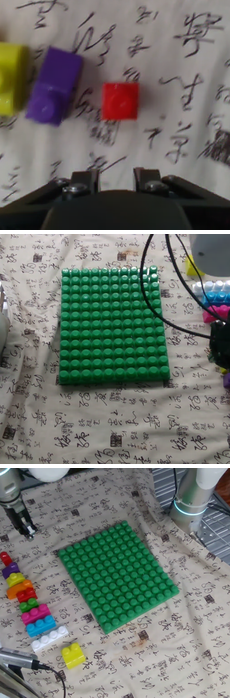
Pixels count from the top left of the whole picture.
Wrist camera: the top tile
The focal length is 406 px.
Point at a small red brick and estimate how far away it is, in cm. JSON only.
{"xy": [121, 100], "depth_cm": 32.8}
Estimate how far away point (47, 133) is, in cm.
37.5
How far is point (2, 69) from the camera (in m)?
0.324
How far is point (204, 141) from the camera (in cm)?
38.0
